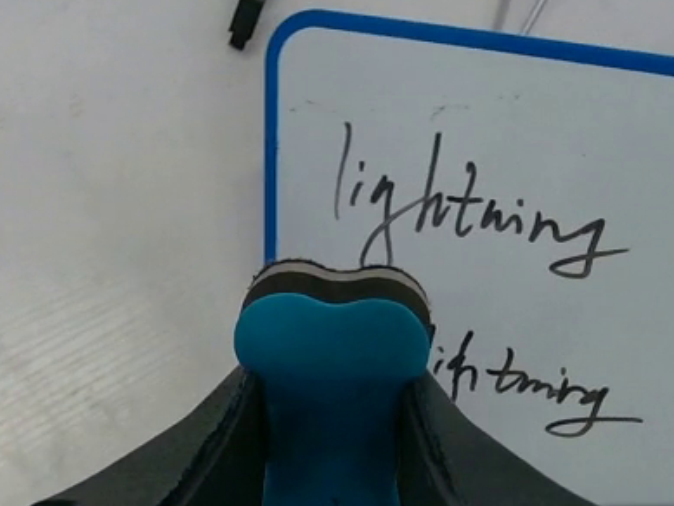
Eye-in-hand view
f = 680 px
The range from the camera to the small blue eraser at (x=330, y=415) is 10.9 centimetres.
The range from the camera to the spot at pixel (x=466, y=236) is 25.5 centimetres.
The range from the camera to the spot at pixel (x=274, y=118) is 25.6 centimetres.
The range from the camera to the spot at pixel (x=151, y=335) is 33.8 centimetres.
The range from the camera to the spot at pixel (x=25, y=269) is 33.0 centimetres.
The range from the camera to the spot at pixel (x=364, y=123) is 24.9 centimetres.
